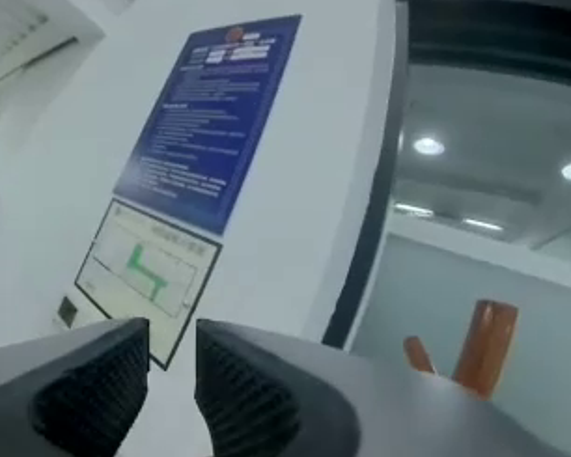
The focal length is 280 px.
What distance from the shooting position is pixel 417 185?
748mm

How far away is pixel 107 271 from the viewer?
0.461m

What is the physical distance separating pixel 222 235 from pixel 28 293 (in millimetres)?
580

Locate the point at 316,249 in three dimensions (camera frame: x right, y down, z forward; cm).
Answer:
(3.9, 2.6, 38.1)

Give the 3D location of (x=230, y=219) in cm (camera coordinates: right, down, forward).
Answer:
(-8.0, -1.3, 41.9)

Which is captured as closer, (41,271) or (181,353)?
(181,353)

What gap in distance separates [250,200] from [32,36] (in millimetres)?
2181

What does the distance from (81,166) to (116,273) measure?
36.3 cm

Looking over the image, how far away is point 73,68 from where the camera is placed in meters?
0.858

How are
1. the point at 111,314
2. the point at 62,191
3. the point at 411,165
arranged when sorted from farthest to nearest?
the point at 411,165 > the point at 62,191 > the point at 111,314

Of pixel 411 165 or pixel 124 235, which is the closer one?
pixel 124 235

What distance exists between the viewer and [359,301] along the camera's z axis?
0.636m

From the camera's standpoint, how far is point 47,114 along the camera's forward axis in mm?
803

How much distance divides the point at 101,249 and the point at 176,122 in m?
0.305

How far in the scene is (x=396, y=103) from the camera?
2.256 feet

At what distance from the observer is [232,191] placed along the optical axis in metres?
0.429

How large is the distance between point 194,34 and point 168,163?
374 millimetres

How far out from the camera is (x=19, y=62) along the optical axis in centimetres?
122.1

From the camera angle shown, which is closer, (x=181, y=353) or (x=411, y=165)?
(x=181, y=353)

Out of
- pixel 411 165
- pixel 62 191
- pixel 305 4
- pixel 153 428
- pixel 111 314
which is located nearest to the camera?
pixel 153 428

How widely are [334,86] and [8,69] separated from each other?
9.078ft

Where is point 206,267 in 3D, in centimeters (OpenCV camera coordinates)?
(-11.3, 6.0, 41.0)

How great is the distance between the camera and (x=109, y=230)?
49.0cm
